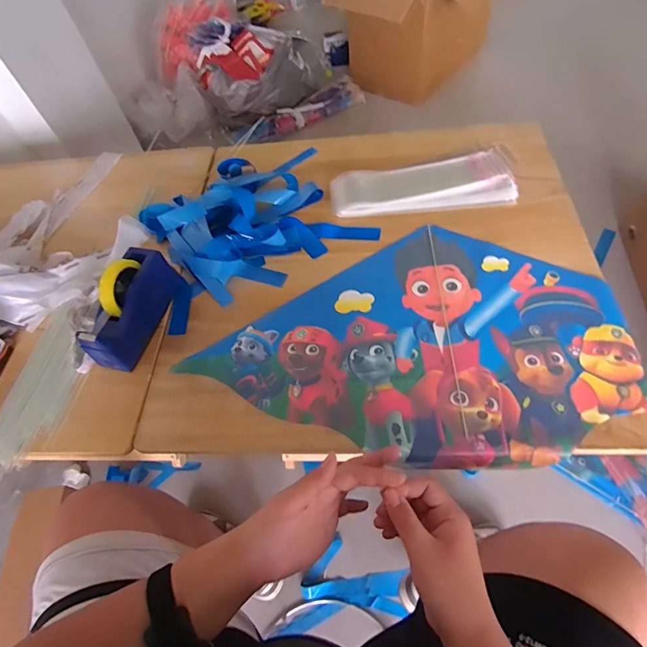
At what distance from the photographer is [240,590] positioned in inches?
14.50

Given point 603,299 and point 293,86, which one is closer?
point 603,299

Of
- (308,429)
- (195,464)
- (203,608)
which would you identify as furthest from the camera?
(195,464)

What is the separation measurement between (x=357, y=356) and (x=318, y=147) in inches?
22.18

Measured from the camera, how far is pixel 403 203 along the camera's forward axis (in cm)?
85.0

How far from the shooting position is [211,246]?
782 millimetres

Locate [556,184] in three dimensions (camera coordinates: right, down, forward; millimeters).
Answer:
(470, -280, 833)

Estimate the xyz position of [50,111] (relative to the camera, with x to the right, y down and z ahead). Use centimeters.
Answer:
(-85.8, -66.7, 129.5)

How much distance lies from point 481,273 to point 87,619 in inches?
27.84

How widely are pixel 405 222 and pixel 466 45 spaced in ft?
4.743

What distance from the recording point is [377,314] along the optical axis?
71.9 centimetres

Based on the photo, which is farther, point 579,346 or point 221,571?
point 579,346

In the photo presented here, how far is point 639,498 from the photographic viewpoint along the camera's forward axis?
953 millimetres

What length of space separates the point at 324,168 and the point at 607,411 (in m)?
0.739

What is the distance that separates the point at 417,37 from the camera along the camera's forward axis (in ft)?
5.364

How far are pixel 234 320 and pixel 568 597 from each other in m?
0.610

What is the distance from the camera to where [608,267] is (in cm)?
134.3

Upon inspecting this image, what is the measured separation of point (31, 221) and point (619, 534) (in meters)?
1.475

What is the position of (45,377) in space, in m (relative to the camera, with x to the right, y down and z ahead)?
(-0.479, 0.093, 0.709)

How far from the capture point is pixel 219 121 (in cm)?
185.5

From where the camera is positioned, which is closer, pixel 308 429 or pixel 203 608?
pixel 203 608

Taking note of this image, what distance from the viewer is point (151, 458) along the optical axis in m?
1.118

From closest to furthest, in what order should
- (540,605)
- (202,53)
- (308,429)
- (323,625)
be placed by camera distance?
1. (540,605)
2. (308,429)
3. (323,625)
4. (202,53)
